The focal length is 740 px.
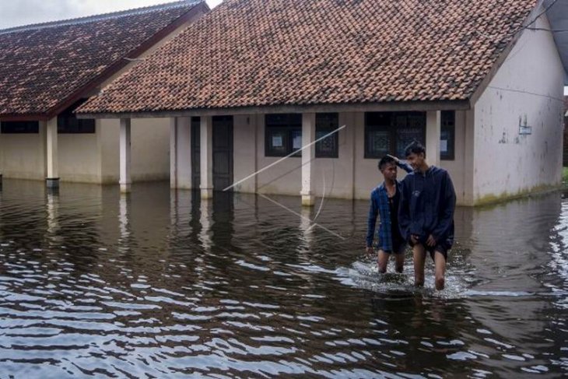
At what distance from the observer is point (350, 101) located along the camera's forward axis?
1655 cm

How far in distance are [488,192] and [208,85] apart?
317 inches

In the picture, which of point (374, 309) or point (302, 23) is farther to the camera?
point (302, 23)

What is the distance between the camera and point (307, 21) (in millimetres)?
21969

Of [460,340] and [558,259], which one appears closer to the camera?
[460,340]

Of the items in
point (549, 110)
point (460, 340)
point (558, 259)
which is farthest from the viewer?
point (549, 110)

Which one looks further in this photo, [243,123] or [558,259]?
[243,123]

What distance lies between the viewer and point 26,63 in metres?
28.6

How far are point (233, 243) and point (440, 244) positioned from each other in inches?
188

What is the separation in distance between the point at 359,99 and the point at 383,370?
1135 cm

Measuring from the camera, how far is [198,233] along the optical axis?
520 inches

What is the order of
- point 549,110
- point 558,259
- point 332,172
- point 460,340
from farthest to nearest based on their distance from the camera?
point 549,110, point 332,172, point 558,259, point 460,340

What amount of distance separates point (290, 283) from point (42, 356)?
11.3ft

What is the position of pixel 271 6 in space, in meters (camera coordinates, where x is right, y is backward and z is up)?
(-0.40, -24.23, 6.02)

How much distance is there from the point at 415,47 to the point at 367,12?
11.9ft

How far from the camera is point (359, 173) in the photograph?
1936 cm

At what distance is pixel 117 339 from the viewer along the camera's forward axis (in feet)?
21.5

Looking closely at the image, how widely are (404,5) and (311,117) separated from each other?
4.95m

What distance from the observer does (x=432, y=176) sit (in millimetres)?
7836

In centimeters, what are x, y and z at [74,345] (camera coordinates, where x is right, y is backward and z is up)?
(-182, -639, -135)

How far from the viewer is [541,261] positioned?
10289 millimetres

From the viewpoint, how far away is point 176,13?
27891 millimetres

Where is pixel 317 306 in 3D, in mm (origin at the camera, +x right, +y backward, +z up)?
(354, -7699, -1220)
